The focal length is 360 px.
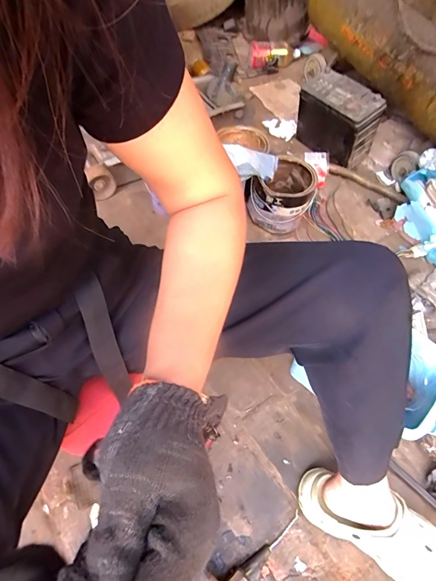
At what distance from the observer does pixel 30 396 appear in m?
0.410

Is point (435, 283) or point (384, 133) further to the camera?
point (384, 133)

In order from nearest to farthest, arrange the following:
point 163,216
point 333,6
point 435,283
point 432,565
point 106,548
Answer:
point 106,548, point 432,565, point 435,283, point 163,216, point 333,6

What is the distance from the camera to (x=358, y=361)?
449 mm

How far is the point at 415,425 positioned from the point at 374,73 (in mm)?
1147

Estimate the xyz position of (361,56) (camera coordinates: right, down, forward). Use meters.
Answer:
(0.491, -0.799, 1.233)

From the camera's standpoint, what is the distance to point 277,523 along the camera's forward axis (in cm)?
65.0

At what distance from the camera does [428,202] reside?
3.256 ft

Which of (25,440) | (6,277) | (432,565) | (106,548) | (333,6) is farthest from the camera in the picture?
(333,6)

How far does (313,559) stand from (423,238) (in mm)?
823

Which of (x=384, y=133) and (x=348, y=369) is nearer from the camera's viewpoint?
(x=348, y=369)

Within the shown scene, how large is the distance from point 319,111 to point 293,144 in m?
0.170

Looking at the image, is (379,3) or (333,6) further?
(333,6)

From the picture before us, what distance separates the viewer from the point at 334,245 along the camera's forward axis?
0.452m

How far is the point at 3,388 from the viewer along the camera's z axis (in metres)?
0.379

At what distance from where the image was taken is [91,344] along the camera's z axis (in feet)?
1.436

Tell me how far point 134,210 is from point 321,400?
778 millimetres

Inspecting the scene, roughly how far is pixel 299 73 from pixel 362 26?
36.6 cm

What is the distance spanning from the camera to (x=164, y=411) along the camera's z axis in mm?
210

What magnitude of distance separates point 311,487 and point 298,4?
6.061 feet

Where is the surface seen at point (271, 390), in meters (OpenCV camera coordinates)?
(0.118, 0.219, 0.793)

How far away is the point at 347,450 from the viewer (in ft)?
1.842

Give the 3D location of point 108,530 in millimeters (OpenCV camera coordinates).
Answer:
(-51, 112, 168)
